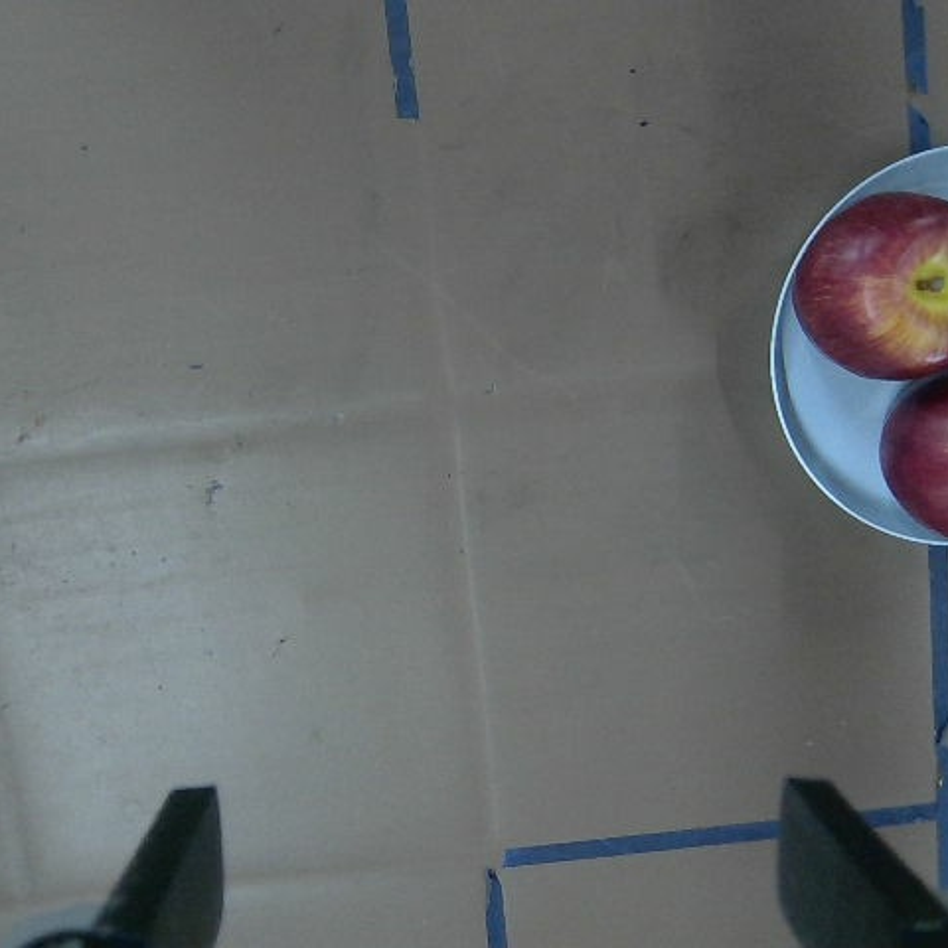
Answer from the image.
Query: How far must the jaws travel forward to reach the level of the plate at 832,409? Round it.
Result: about 28 centimetres
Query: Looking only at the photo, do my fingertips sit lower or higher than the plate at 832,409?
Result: lower
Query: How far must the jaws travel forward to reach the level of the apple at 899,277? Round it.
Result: about 22 centimetres
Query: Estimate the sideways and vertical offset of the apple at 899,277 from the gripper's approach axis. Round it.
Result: right 18 centimetres, then up 12 centimetres
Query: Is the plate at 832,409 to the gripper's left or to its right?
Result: right
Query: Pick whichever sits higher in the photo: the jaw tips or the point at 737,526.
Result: the point at 737,526
